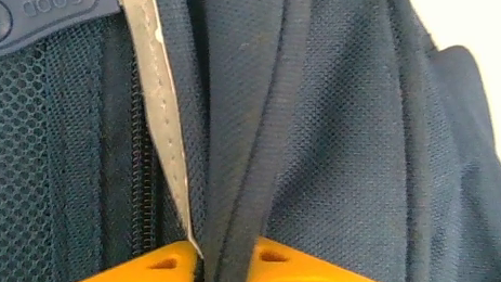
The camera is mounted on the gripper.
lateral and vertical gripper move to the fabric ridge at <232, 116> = 0.2 centimetres right, then 3.5 centimetres up.
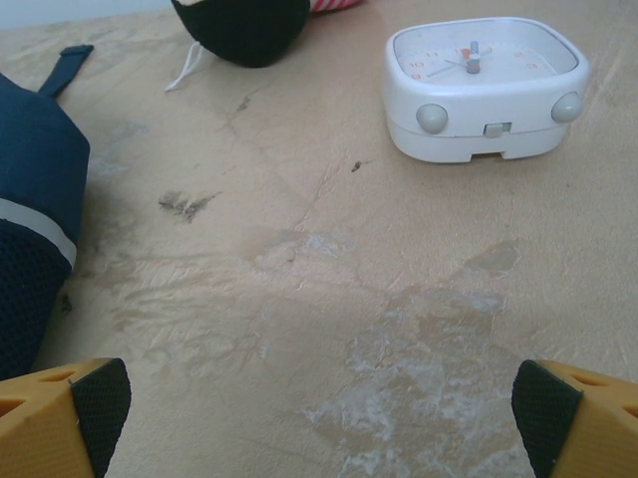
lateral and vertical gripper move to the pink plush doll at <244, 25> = 5.1 centimetres left, then 8.7 centimetres up.
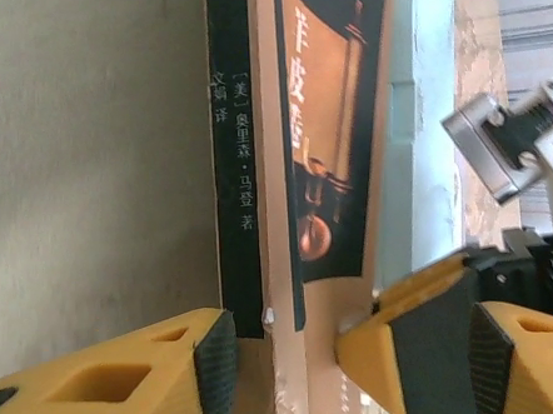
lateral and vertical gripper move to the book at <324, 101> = 1.1 centimetres left, then 0.8 centimetres up.
